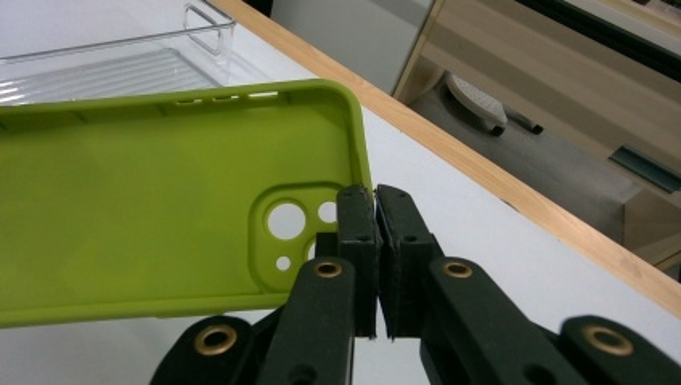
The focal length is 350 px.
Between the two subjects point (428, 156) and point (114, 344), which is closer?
point (114, 344)

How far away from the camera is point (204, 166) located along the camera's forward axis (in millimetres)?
107

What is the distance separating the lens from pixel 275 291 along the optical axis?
3.73 inches

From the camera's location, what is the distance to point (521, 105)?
1300 mm

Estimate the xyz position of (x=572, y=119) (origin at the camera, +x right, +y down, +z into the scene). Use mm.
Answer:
(822, -257, 1224)

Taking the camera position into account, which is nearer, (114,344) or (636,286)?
(114,344)

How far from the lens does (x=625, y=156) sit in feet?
3.887

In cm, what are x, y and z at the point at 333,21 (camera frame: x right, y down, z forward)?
(-2.9, -75.1, 152.9)

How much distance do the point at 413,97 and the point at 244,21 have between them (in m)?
1.367

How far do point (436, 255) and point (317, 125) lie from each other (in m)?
0.059

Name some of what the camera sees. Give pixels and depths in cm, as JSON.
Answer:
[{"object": "case", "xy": [159, 209], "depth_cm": 10.1}]

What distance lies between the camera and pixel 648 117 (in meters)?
1.096

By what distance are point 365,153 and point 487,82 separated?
1410 mm

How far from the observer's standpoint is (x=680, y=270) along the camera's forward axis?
48.61 inches

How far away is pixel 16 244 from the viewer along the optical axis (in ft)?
0.323

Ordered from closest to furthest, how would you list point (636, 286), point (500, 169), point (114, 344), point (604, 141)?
point (114, 344) < point (636, 286) < point (500, 169) < point (604, 141)

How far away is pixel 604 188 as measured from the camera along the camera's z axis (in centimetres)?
177.1

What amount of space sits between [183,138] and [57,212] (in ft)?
0.136
